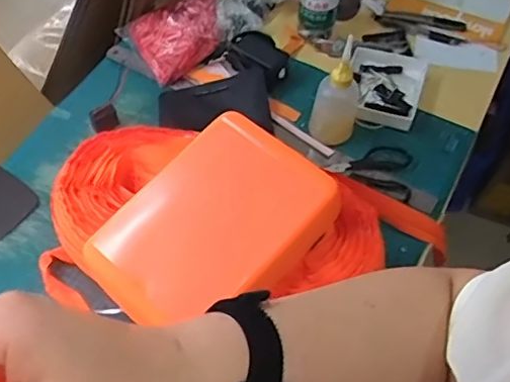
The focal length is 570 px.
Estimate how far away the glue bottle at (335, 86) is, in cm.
82.4
